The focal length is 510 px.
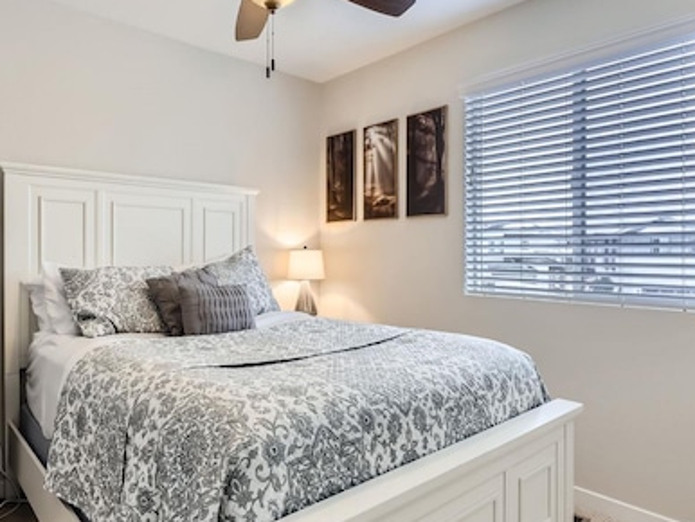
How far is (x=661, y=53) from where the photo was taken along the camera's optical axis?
96.7 inches

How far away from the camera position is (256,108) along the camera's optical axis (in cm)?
358

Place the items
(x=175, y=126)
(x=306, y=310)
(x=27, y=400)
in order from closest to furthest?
(x=27, y=400), (x=175, y=126), (x=306, y=310)

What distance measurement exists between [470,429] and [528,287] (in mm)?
1401

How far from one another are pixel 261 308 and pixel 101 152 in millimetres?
1280

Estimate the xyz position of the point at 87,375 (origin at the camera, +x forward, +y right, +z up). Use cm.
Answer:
(164, -90, -39)

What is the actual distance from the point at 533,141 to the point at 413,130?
2.64 feet

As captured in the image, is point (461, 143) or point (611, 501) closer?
point (611, 501)

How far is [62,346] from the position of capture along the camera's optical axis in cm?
204

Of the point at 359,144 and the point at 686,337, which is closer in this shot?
the point at 686,337

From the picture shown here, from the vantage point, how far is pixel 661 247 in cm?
243

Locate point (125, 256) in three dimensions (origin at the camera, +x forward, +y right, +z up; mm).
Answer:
(2772, -1279, 26)

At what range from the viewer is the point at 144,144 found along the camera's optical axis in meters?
2.95

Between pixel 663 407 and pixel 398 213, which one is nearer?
pixel 663 407

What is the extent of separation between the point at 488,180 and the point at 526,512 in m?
1.83

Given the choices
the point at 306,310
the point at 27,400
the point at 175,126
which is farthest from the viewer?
the point at 306,310

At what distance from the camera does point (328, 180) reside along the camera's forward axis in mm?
3973

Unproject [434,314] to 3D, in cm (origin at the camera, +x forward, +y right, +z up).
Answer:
(327, 52, -33)

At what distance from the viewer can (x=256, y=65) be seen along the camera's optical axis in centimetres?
356

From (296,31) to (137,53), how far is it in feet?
3.12

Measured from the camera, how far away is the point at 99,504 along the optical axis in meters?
1.36

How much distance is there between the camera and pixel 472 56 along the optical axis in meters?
3.10

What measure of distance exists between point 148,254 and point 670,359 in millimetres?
2656
